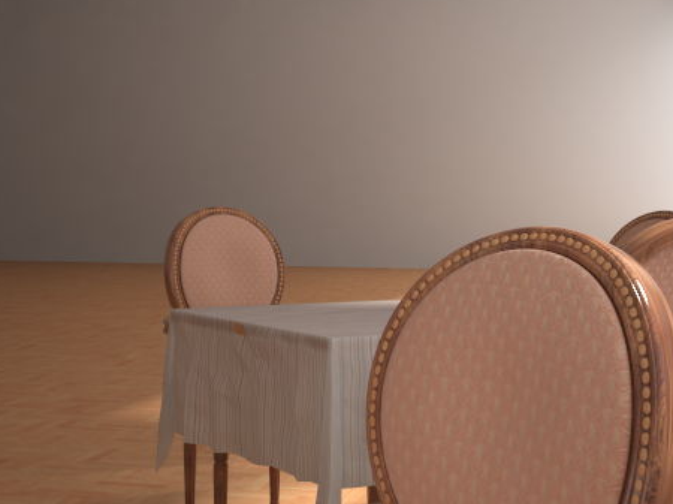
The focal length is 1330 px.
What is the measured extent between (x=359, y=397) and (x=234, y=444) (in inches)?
18.2

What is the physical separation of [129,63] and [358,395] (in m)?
16.9

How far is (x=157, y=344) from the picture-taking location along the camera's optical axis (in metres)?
8.62

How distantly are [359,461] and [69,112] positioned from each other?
17173 mm

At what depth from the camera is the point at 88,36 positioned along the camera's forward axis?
62.8 ft

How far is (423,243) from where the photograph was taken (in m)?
18.1

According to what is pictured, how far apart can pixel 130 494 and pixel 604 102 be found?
14.1m

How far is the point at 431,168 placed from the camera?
712 inches

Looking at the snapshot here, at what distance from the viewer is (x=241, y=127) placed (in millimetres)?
18667

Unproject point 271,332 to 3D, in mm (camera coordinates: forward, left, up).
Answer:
(2884, 141, -174)

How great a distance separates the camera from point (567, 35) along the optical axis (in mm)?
17593

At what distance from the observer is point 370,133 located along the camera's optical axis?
1825 centimetres

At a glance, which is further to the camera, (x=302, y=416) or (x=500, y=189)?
(x=500, y=189)

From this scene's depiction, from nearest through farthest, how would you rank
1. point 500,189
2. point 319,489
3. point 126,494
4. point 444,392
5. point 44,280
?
point 444,392 < point 319,489 < point 126,494 < point 44,280 < point 500,189

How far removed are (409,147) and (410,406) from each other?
55.1ft

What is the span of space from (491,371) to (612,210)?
16562 mm

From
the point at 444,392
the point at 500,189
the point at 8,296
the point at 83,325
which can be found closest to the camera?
the point at 444,392

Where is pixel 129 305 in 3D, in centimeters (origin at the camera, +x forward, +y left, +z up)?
(1165, 182, -47)

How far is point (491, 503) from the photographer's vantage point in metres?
1.36

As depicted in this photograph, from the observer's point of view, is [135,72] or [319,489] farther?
[135,72]

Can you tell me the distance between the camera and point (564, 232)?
4.53 feet

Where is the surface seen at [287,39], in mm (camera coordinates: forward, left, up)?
(18468, 682, 2979)

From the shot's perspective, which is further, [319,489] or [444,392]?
[319,489]
